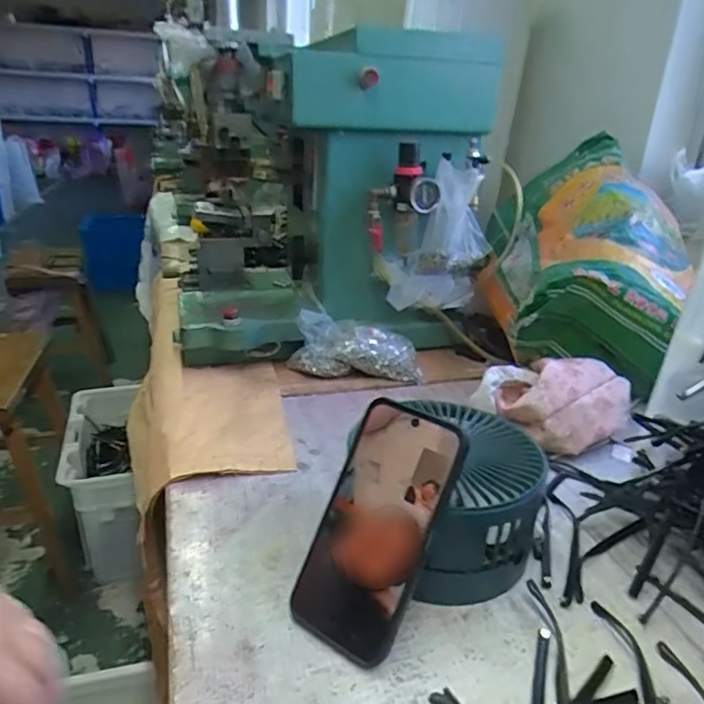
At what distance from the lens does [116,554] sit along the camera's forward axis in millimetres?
1317

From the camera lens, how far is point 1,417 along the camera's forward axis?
1105mm

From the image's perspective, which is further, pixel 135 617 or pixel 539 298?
pixel 135 617

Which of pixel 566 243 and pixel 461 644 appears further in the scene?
pixel 566 243

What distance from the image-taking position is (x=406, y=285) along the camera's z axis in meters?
0.79

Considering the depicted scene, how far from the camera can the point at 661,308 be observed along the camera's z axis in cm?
66.7

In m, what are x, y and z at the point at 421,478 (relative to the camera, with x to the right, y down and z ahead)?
(0.047, 0.086, 0.388)

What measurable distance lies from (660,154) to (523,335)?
51.1 centimetres

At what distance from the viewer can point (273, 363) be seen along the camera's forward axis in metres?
0.80

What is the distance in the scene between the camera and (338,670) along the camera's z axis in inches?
14.74

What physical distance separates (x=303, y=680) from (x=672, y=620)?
0.27 meters

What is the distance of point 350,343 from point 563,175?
1.566 ft

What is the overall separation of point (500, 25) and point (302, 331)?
31.78 inches

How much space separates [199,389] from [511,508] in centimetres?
43.9

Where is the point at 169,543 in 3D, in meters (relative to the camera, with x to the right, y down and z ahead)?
(-0.150, 0.158, 0.472)

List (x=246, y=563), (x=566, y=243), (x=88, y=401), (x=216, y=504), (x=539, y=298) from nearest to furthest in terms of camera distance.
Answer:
(x=246, y=563) < (x=216, y=504) < (x=539, y=298) < (x=566, y=243) < (x=88, y=401)

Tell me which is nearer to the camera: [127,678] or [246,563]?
[246,563]

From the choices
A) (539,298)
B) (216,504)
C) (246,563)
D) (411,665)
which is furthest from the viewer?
(539,298)

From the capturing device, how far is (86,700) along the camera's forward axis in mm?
810

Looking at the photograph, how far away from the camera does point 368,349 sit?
0.75 metres

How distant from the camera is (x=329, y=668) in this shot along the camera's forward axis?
1.231 ft

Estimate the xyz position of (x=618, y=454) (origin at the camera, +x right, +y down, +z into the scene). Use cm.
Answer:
(29.5, 11.3, 63.2)

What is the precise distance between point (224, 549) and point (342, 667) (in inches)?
5.64
